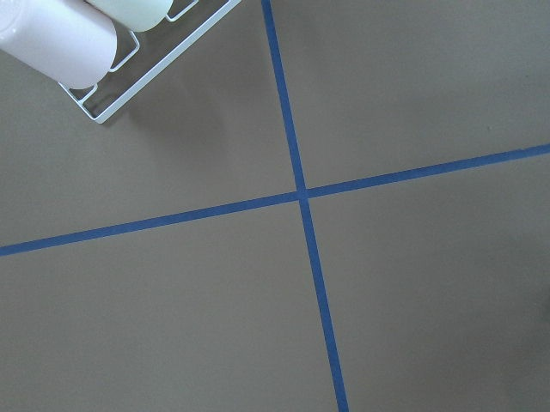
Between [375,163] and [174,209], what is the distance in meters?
0.220

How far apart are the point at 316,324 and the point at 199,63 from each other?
1.012 ft

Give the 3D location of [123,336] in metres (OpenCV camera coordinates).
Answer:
(-0.159, 0.134, 0.417)

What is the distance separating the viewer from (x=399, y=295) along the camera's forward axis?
40.6cm

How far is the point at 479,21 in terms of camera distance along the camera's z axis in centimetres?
43.3

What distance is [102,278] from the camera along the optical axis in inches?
16.72

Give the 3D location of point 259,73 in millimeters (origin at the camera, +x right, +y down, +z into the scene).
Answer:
(-17, -149, 440)

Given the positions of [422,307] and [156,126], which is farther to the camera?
[156,126]

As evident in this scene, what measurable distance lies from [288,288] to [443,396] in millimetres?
185

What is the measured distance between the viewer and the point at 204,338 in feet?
1.352

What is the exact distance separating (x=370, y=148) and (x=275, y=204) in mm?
117

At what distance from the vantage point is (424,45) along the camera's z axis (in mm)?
433

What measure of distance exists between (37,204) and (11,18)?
8.24 inches

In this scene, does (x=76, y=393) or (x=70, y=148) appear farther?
(x=70, y=148)

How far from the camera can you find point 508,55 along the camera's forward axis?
0.427 metres

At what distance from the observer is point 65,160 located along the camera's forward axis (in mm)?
441

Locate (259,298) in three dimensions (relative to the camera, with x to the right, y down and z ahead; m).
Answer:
(-0.016, 0.093, 0.413)

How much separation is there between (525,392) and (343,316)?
7.51 inches

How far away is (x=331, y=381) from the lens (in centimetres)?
40.1

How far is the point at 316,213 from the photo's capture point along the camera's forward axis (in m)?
0.420
